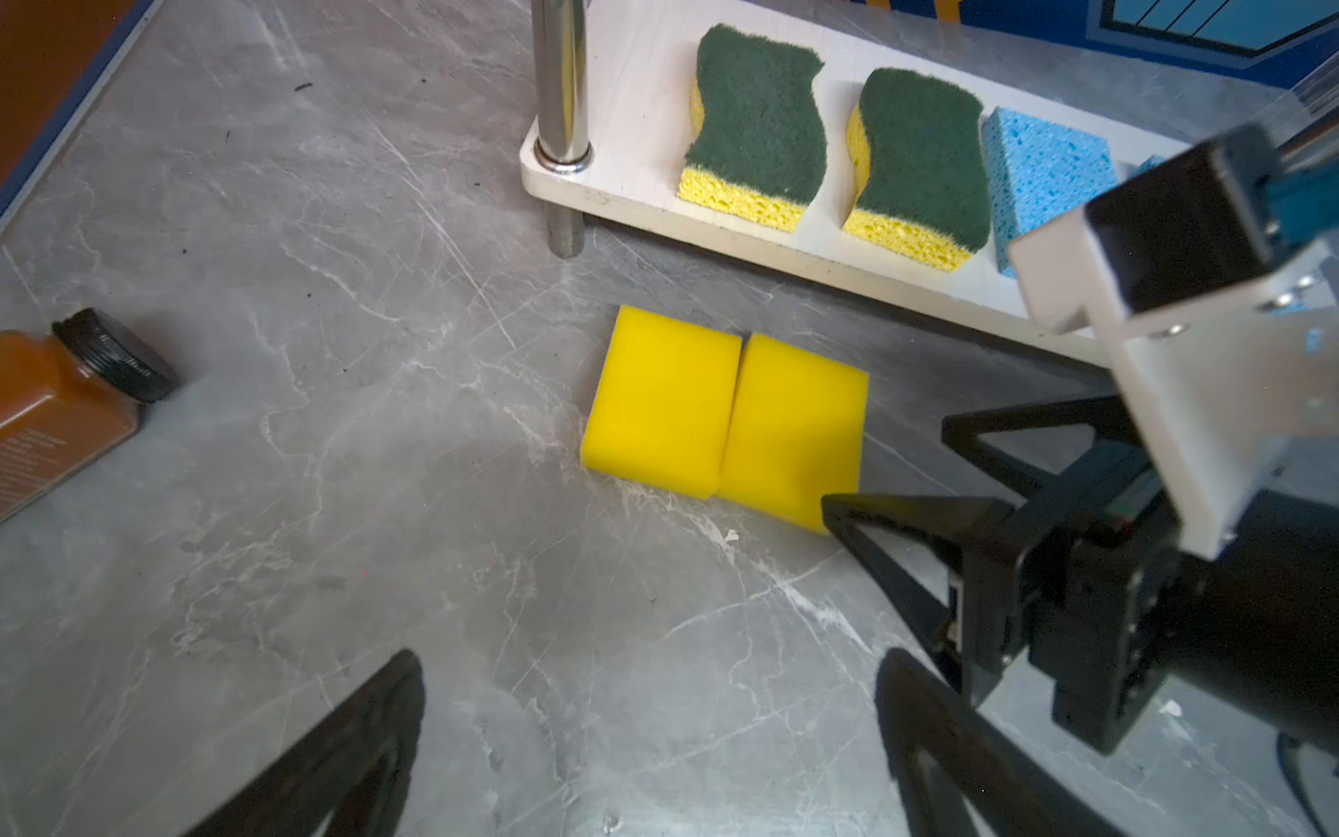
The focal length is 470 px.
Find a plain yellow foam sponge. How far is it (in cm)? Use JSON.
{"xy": [657, 425], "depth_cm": 24.0}
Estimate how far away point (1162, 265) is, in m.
0.115
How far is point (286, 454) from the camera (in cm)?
23.3
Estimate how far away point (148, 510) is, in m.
0.215
